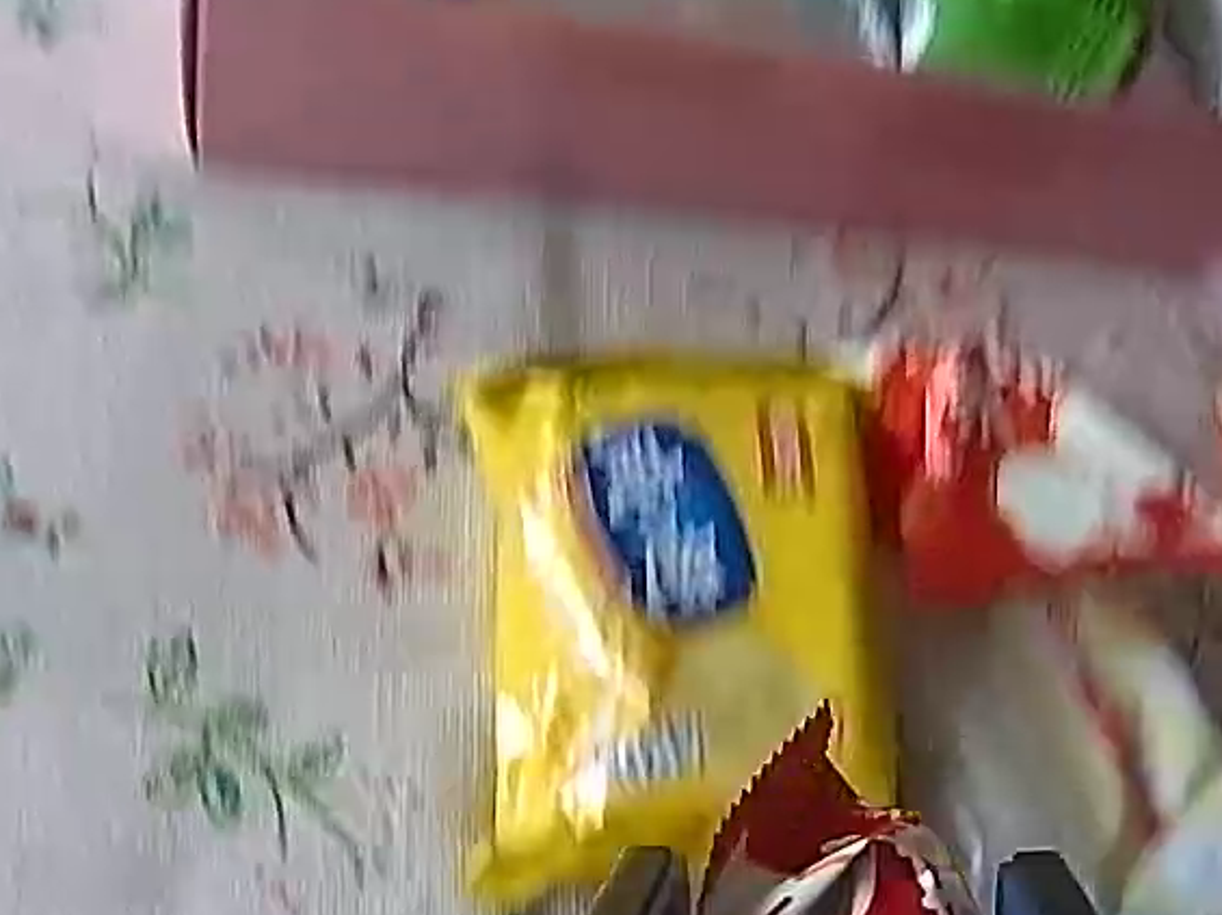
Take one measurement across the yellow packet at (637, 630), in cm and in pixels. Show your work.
Real span ≈ 5.1 cm
Opposite edges: (492, 632), (869, 627)
Span in the image = √((869 - 492)² + (632 - 627)²) = 377 px
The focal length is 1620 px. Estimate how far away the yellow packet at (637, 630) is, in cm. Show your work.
Distance from the camera = focal length × real span / span in the image = 1620 × 5.1 / 377 = 21.9 cm
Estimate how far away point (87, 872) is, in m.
0.190
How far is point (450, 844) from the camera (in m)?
0.207
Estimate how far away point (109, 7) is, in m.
0.257
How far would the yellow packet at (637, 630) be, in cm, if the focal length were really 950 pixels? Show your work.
Distance from the camera = focal length × real span / span in the image = 950 × 5.1 / 377 = 12.9 cm
